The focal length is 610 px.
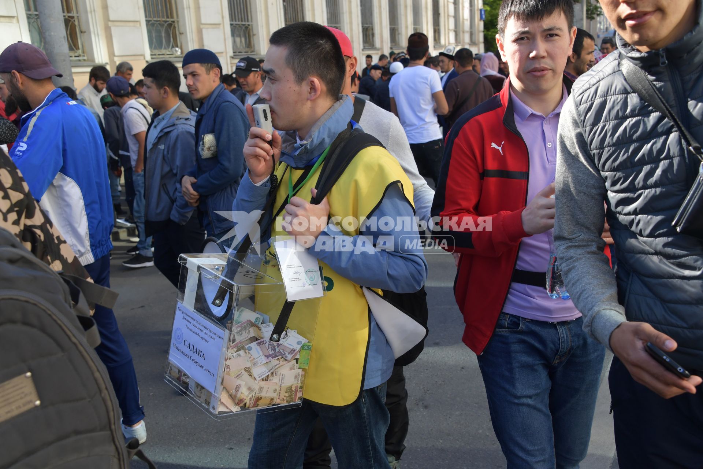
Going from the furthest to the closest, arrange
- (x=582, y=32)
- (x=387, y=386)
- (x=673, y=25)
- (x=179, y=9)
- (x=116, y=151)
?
(x=179, y=9) → (x=116, y=151) → (x=582, y=32) → (x=387, y=386) → (x=673, y=25)

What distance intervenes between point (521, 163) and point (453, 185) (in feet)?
0.79

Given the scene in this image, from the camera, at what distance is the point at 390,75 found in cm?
1312

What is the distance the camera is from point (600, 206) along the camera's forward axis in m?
1.65

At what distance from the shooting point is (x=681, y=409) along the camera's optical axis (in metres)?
1.54

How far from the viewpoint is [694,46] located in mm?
1364

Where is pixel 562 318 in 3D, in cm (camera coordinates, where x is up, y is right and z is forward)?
(-29, 73, 209)

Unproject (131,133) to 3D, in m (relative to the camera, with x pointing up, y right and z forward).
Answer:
(1.17, -2.55, 7.05)

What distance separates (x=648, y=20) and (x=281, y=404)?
1432 mm

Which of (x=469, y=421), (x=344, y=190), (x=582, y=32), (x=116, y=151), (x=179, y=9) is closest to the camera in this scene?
(x=344, y=190)

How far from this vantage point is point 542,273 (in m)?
2.11

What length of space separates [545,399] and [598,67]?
1.15 metres

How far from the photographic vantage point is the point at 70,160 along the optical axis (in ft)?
10.8

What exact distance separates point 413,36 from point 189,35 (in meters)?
8.63

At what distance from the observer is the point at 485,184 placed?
2146 mm

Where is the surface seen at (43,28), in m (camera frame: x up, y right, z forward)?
(2.51, -3.75, 7.43)

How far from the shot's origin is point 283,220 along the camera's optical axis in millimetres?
2033

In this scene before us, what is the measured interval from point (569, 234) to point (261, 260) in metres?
0.99

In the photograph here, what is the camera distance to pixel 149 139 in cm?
429

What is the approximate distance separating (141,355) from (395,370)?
2479 millimetres

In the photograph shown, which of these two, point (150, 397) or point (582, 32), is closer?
point (150, 397)

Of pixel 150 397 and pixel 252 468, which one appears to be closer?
pixel 252 468

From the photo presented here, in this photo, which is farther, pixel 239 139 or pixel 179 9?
pixel 179 9
